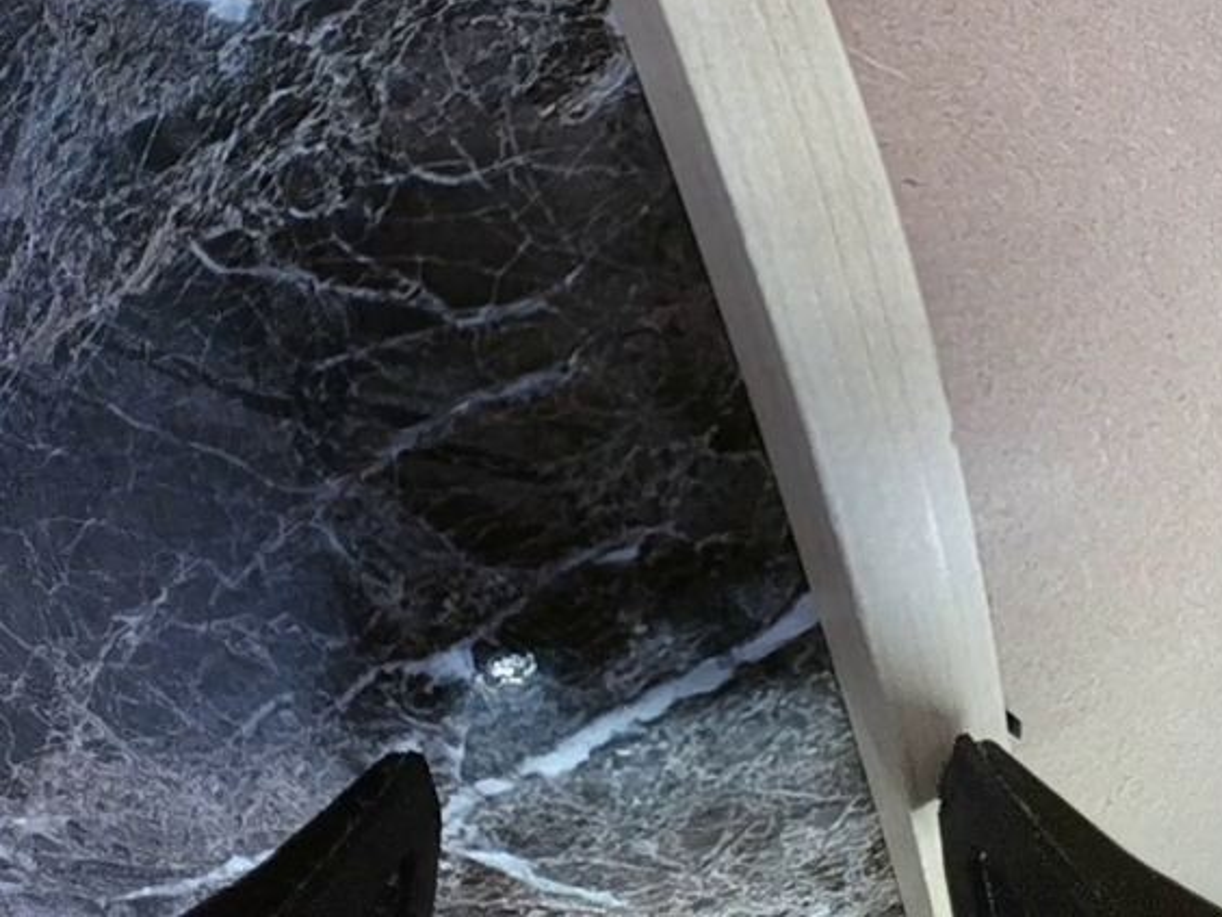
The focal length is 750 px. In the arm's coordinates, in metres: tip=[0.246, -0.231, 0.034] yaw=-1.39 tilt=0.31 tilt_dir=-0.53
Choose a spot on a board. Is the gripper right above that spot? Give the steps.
Board: at (1127, 267)
Spot straight below the gripper: (662, 707)
Gap right in the image ~ 0.081 m
Gap up in the image ~ 0.071 m
Image right, in the arm's axes = (cos(yaw), sin(yaw)) = (cos(-1.39), sin(-1.39)) = (0.180, -0.984)
Image up, in the arm's axes = (-sin(yaw), cos(yaw)) = (0.984, 0.180)
Move = gap right * image right + gap up * image up = 0.081 * (0.180, -0.984) + 0.071 * (0.984, 0.180) = (0.084, -0.067) m
Target = tip + move = (0.246, -0.231) + (0.084, -0.067) = (0.330, -0.298) m
Length of the move = sqrt(0.084**2 + (-0.067)**2) = 0.107 m
Lined up (within 0.02 m)? 0.107 >= 0.02, so no
